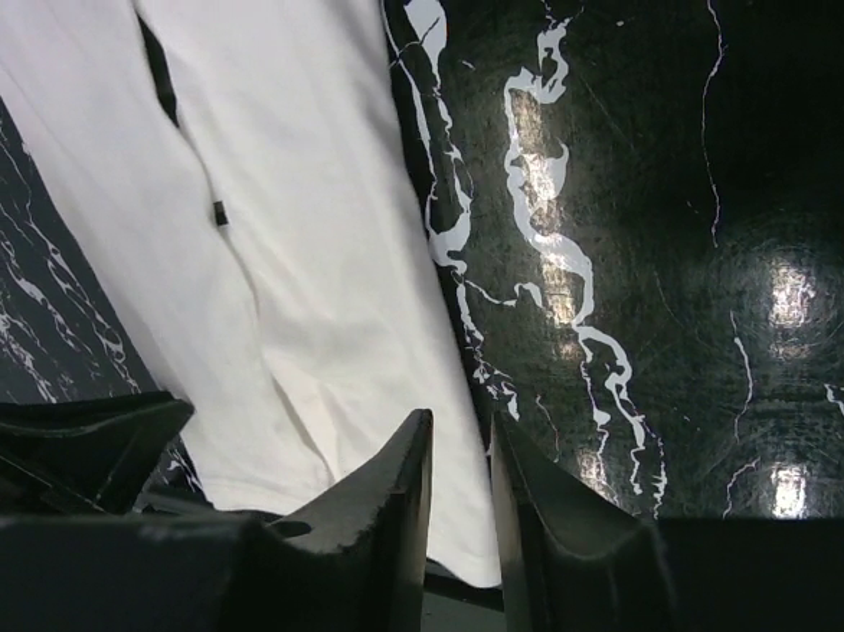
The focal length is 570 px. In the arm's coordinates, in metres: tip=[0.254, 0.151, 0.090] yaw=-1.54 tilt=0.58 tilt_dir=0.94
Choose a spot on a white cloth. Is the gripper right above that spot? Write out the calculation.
White cloth: pixel (280, 79)
Where the gripper would land: (560, 306)
Offset right in the image ≈ -0.111 m
Offset up in the image ≈ 0.075 m
Image right, in the arm's axes = (cos(yaw), sin(yaw)) = (cos(-1.54), sin(-1.54)) = (0.031, -1.000)
Image up, in the arm's axes = (-sin(yaw), cos(yaw)) = (1.000, 0.031)
Move = offset right × image right + offset up × image up = -0.111 × (0.031, -1.000) + 0.075 × (1.000, 0.031) = (0.072, 0.113) m
Target = tip + move = (0.254, 0.151) + (0.072, 0.113) = (0.326, 0.264) m
Length of the move = √(0.072² + 0.113²) = 0.134 m
Lined up (within 0.02 m)? 0.134 ≥ 0.02, so no
